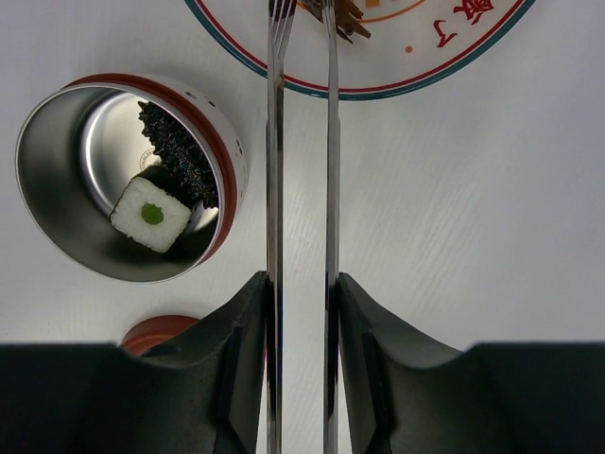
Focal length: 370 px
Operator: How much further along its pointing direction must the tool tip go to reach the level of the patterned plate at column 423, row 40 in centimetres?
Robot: 11.8 cm
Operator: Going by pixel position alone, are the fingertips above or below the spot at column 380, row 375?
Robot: above
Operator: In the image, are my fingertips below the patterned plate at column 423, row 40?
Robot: yes
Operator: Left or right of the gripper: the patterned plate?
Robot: right
